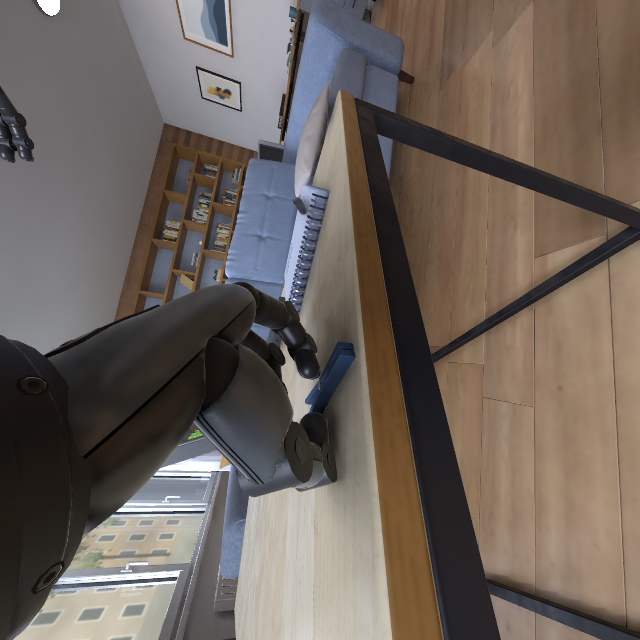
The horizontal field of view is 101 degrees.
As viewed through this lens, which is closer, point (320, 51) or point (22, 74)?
point (320, 51)

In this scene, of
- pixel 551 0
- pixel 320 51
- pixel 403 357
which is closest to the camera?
pixel 403 357

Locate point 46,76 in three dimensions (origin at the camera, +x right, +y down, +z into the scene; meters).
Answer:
(-2.393, -2.130, 2.276)

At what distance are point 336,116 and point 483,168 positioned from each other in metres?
0.228

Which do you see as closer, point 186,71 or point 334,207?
point 334,207

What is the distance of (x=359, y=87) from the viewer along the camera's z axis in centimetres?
129.8

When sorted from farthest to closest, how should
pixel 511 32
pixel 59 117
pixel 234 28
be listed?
pixel 234 28 → pixel 59 117 → pixel 511 32

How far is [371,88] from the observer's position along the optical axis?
1353 mm

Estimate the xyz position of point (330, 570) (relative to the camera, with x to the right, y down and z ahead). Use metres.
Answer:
(0.005, 0.115, 0.120)

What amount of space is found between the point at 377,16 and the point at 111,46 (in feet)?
9.845

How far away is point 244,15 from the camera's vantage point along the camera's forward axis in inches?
116.74

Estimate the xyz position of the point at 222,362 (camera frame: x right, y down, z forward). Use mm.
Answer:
(-30, 13, 81)

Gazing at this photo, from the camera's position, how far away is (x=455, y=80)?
1.110 meters

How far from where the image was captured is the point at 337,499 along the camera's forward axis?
0.125 meters

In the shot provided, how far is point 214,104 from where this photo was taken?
409.7 cm

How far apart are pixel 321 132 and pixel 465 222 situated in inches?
32.64

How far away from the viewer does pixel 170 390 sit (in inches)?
2.45

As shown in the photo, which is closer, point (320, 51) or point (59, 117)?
point (320, 51)

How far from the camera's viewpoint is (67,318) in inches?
118.81

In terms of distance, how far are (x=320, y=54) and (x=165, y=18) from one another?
329.0 cm

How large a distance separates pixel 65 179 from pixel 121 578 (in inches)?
139.12

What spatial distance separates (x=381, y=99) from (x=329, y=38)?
39.1 cm

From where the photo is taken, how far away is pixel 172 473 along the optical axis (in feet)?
10.429
